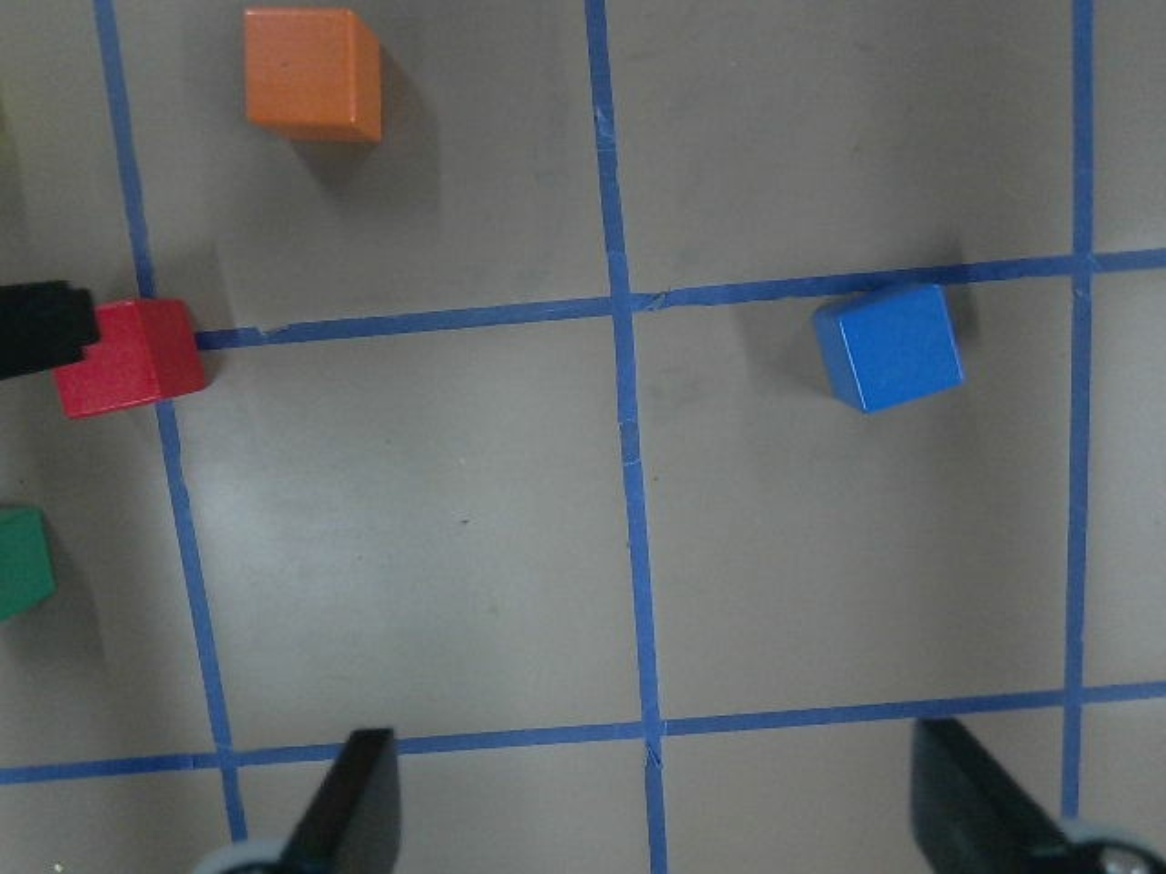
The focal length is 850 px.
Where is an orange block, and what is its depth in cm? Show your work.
Position in the image: (314, 59)
Opposite edges: (246, 74), (381, 74)
Span in the image = 381 - 246 = 135 px
Real span ≈ 6.2 cm
Depth = focal length × real span / span in the image = 850 × 6.2 / 135 = 39.0 cm
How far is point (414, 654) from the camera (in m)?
0.47
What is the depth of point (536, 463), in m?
0.45
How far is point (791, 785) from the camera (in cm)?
48.4
